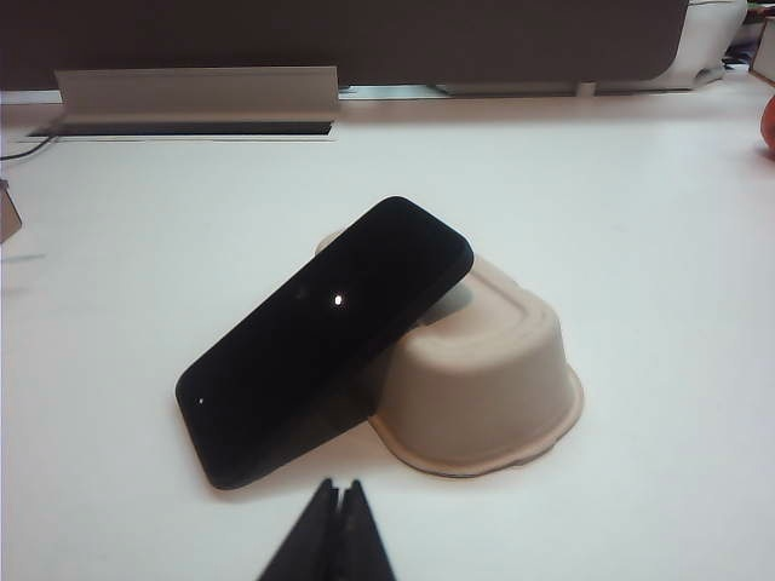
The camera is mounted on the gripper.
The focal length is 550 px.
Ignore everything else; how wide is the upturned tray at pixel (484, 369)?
Close to 100 mm.
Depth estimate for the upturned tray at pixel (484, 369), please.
Close to 241 mm.
